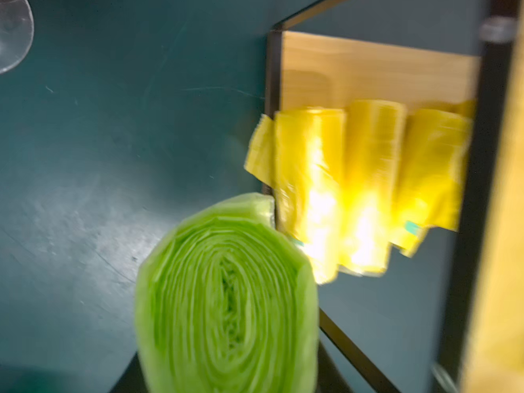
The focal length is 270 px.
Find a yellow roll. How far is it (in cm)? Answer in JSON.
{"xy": [310, 129], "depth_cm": 19.4}
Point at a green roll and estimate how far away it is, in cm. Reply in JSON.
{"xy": [225, 298], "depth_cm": 7.5}
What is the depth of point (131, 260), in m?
0.231
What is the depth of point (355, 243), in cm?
23.9
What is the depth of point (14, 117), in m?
0.187
